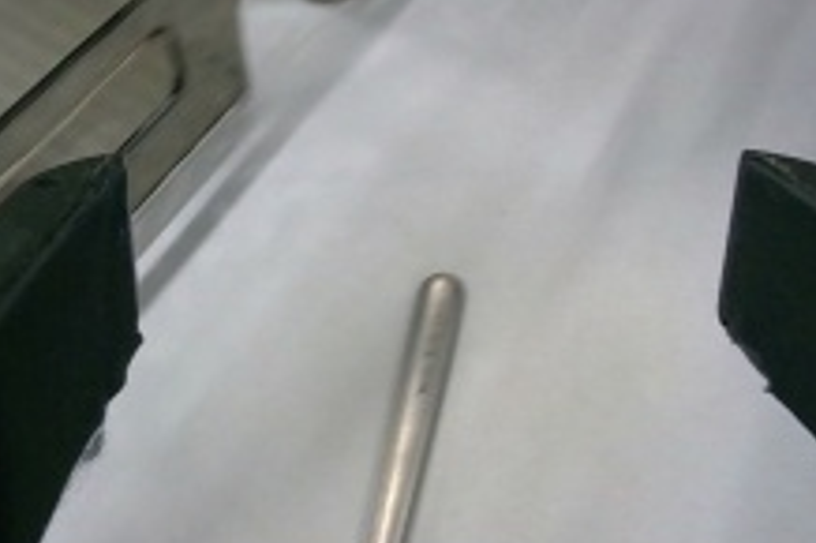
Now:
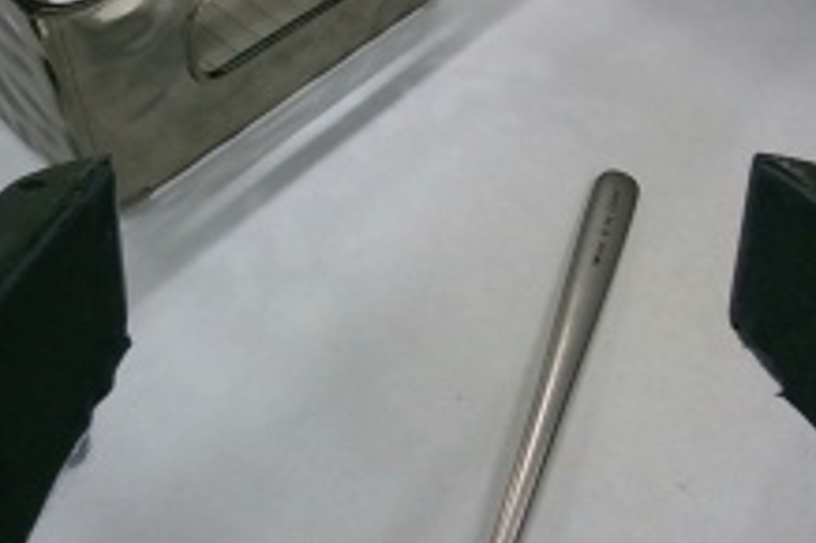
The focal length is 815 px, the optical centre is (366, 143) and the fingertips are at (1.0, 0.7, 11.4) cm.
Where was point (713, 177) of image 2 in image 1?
[541, 260]
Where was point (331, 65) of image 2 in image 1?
[146, 195]
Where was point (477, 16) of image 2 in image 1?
[294, 104]
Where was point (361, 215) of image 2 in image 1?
[184, 376]
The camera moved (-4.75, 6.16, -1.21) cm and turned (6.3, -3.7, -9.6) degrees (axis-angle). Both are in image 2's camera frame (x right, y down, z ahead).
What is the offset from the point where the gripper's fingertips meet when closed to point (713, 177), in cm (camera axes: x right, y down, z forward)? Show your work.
In image 1: (541, 260)
Lens distortion: small
Corrected for the turn = (541, 260) rotated by (-6.3, 3.7, 9.6) degrees = (571, 389)
Shift in y = 389 - 177 = 212 px
Pixels from centre = 389 - 143 = 246 px
Depth = (focal length * move down - pixels from centre * move ahead) / shift = (815 * 6.16 - 246 * (-1.21)) / 212 = (5020.4 - (-297.66)) / 212 = 5318.06 / 212 = 25.1 cm
Right of the camera = (x - centre x) * depth / focal length = (713 - 366) * 25.1 / 815 = 10.7 cm
Down from the camera = (y - centre y) * depth / focal length = (177 - 143) * 25.1 / 815 = 1.0 cm
Offset = (right, down, depth) - fingertips = (10.7, 1.0, 25.1) - (1.0, 0.7, 11.4) = (9.7, 0.3, 13.7) cm
Between the fingers? no
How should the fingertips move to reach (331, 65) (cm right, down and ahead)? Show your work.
In image 1: (146, 195)
Lens distortion: small
Corrected for the turn = (146, 195) rotated by (-6.3, 3.7, 9.6) degrees = (186, 251)
Shift in y = 251 - 65 = 186 px
Pixels from centre = 251 - 143 = 108 px
Depth = (focal length * move down - pixels from centre * move ahead) / shift = (815 * 6.16 - 108 * (-1.21)) / 186 = (5020.4 - (-130.68)) / 186 = 5151.08 / 186 = 27.7 cm
Right of the camera = (x - centre x) * depth / focal length = (331 - 366) * 27.7 / 815 = -1.2 cm
Down from the camera = (y - centre y) * depth / focal length = (65 - 143) * 27.7 / 815 = -2.7 cm
Offset = (right, down, depth) - fingertips = (-1.2, -2.7, 27.7) - (1.0, 0.7, 11.4) = (-2.2, -3.4, 16.3) cm
Between the fingers? no
